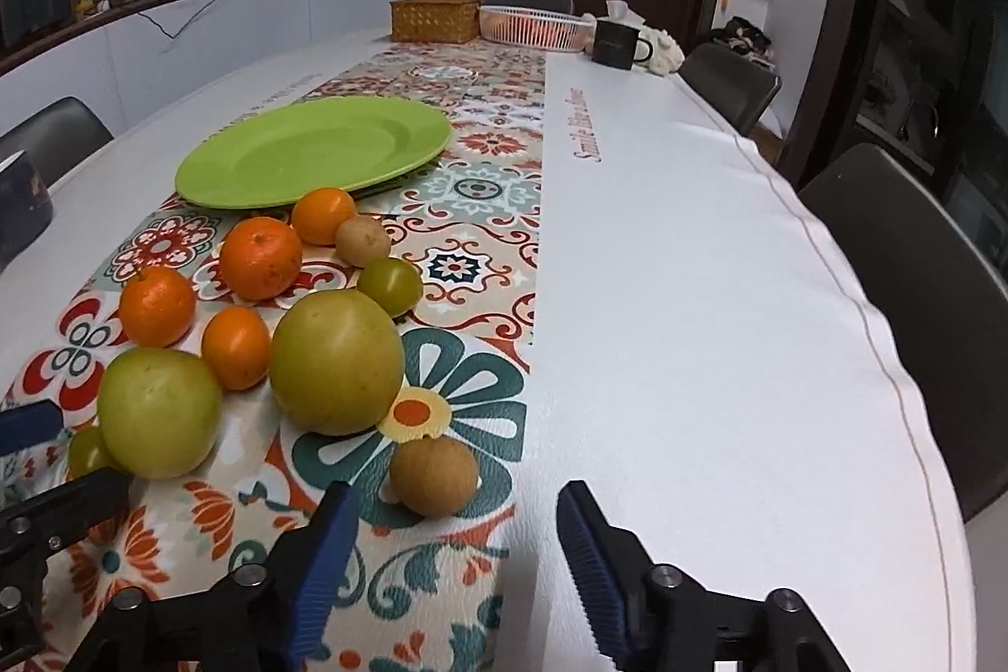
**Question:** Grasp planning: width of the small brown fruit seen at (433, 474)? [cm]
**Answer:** Around 2.8 centimeters.

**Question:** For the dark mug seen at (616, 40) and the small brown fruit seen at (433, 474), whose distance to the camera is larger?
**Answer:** The dark mug.

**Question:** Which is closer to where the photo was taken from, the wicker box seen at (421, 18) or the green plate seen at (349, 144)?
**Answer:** The green plate.

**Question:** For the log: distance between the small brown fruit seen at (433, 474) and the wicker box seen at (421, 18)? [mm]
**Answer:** Around 916 millimeters.

